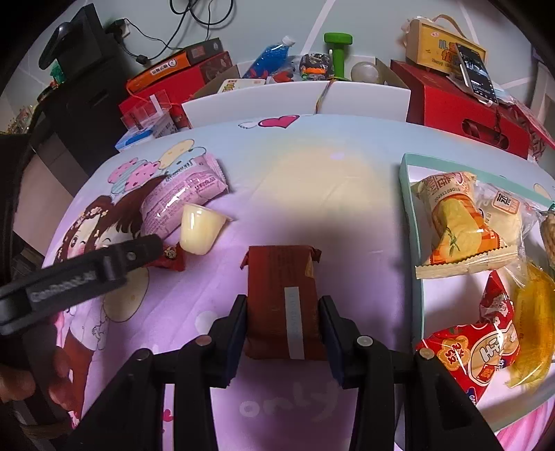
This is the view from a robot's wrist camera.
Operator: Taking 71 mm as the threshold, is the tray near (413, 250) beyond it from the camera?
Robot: yes
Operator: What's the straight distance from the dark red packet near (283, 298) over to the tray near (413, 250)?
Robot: 97 mm
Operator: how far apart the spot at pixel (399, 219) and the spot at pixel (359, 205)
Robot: 37 mm
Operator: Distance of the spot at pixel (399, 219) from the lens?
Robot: 160 mm
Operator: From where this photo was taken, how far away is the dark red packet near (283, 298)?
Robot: 115 mm
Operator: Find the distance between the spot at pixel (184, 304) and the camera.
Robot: 150 mm
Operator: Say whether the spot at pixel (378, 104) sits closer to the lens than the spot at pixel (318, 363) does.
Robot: no
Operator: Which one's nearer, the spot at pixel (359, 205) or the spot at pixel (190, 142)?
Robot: the spot at pixel (359, 205)
